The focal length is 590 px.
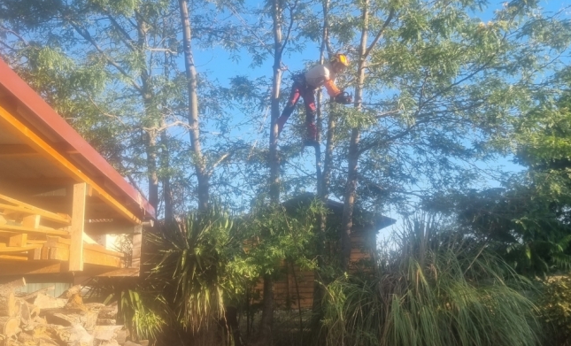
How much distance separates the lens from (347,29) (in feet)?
38.1

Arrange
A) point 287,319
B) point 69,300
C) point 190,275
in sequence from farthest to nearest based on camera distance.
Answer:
point 287,319 → point 190,275 → point 69,300

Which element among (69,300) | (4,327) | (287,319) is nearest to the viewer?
(4,327)

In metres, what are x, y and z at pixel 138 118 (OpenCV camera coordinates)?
(-2.77, -1.04, 11.17)

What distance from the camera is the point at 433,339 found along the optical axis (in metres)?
7.95

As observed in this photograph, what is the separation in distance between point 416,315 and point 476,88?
418 centimetres

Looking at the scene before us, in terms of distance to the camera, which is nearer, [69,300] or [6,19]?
[69,300]

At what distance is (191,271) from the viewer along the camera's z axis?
9.01 meters

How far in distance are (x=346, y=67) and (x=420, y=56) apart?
7.55 ft

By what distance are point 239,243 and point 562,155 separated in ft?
20.4

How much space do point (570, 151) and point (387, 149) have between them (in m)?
3.32

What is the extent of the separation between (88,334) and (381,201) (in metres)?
6.30

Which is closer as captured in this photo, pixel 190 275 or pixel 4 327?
pixel 4 327

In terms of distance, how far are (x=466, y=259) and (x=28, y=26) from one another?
9353 millimetres

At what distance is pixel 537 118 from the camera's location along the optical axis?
9.80 metres

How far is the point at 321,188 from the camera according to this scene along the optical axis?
1127cm

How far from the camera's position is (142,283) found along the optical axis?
30.5ft

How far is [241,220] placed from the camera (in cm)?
971

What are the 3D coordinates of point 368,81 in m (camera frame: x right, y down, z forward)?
(1.57, -1.72, 11.17)

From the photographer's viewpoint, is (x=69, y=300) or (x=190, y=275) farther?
(x=190, y=275)

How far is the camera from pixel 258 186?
11.2 m

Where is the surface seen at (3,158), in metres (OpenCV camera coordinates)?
(-3.21, -0.16, 6.75)

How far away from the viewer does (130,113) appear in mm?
11301
